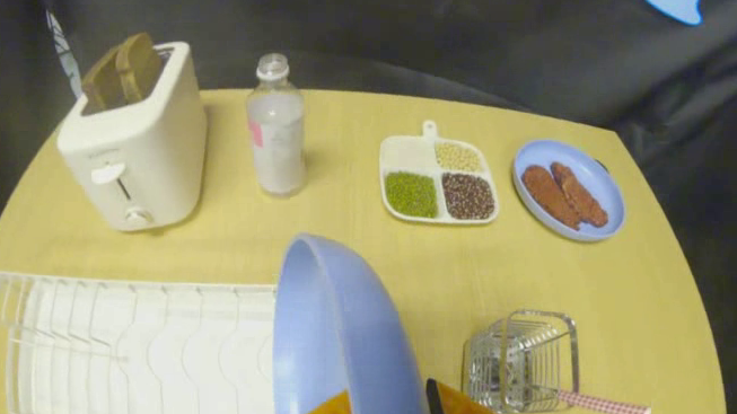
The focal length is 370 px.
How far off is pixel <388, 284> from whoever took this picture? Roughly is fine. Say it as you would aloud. thirty-nine centimetres
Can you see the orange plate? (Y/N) N
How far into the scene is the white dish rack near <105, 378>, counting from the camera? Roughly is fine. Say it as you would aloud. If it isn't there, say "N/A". twenty-eight centimetres
